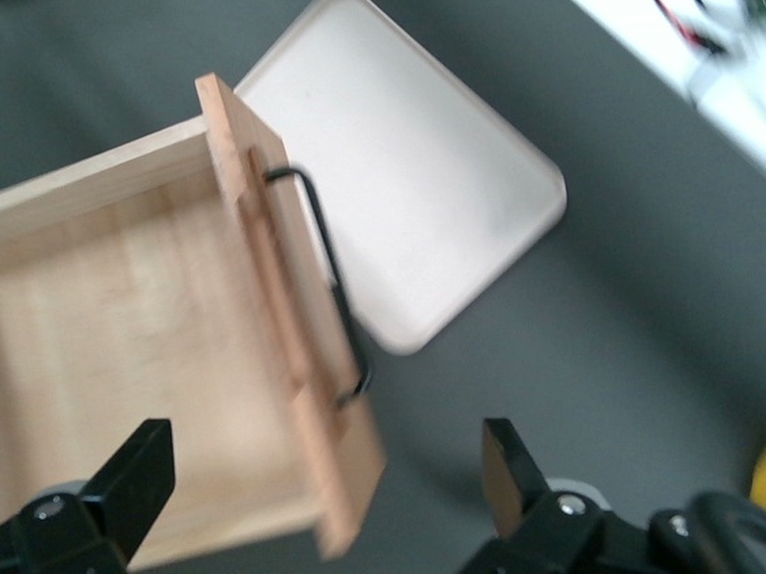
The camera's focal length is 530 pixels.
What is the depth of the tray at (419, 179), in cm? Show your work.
Real size ≈ 38.6 cm
Opposite edges: (267, 53), (494, 281)
Size in pixels = √((494 − 267)² + (281 − 53)²) = 322 px
Distance = focal length × real size ÷ size in pixels = 530 × 38.6 ÷ 322 = 63.5 cm
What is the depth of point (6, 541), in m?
0.095
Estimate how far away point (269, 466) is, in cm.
37.0
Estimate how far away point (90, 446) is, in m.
0.397
